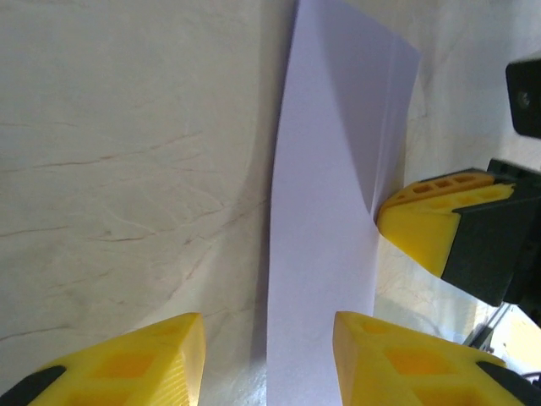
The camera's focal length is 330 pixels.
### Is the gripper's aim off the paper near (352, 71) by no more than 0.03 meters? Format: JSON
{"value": false}

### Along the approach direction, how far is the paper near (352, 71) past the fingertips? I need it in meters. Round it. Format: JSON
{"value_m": 0.09}

